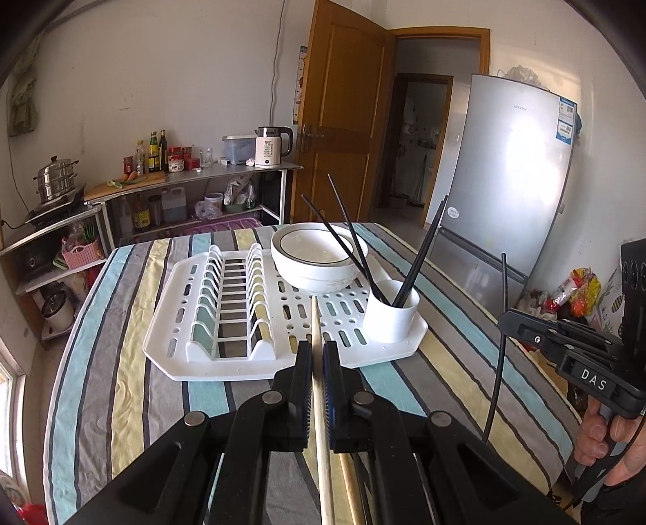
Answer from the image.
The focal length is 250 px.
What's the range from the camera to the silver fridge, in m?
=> 0.73 metres
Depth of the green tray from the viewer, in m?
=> not in view
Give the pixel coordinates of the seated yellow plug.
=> not in view
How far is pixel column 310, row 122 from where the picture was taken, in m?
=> 1.40 metres
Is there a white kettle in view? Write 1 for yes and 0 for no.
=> 1
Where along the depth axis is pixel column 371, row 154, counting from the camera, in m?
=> 1.84 metres
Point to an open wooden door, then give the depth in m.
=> column 338, row 132, 1.56 metres
